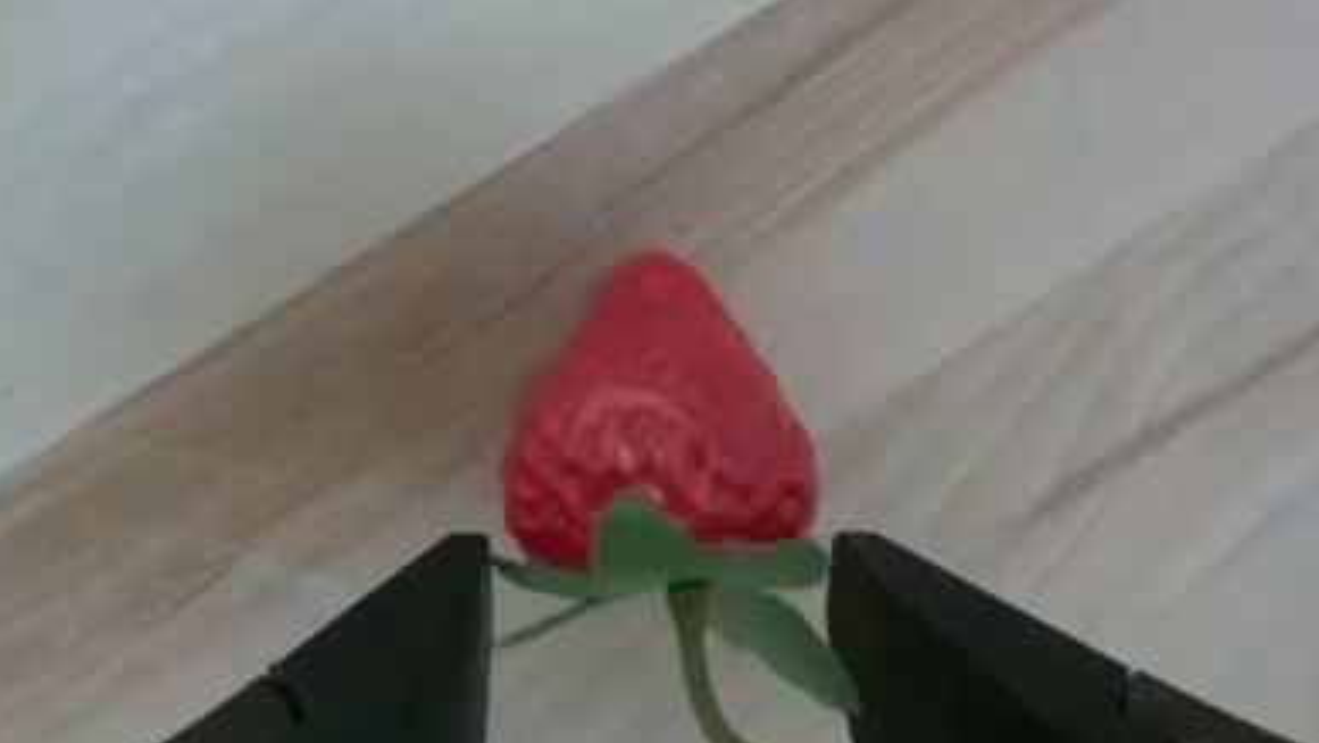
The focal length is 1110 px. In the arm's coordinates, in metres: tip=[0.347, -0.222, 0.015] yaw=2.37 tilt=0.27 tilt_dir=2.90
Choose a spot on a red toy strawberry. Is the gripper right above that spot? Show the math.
Red toy strawberry: at (649, 414)
Going straight down, the gripper lands at: (669, 592)
Offset right in the picture ~ -0.003 m
Offset up in the picture ~ 0.018 m
Picture right, in the arm's axes = (cos(yaw), sin(yaw)) = (cos(2.37), sin(2.37)) = (-0.717, 0.697)
Picture up, in the arm's axes = (-sin(yaw), cos(yaw)) = (-0.697, -0.717)
Move = offset right * picture right + offset up * picture up = -0.003 * (-0.717, 0.697) + 0.018 * (-0.697, -0.717) = (-0.010, -0.015) m
New position = tip + move = (0.347, -0.222) + (-0.010, -0.015) = (0.337, -0.237) m
Length of the move = sqrt((-0.010)**2 + (-0.015)**2) = 0.018 m
Lined up (within 0.02 m)? 0.018 < 0.02, so yes
